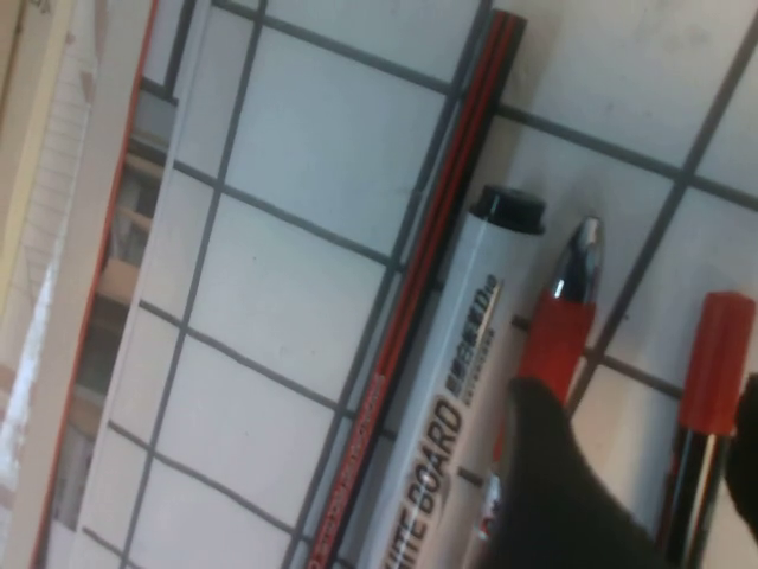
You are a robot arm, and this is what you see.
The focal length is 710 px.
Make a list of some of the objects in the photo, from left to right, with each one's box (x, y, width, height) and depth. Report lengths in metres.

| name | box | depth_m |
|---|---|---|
| white whiteboard marker | [359, 186, 186, 383] | 0.143 |
| red pen | [461, 217, 142, 351] | 0.148 |
| red pen | [656, 292, 100, 276] | 0.141 |

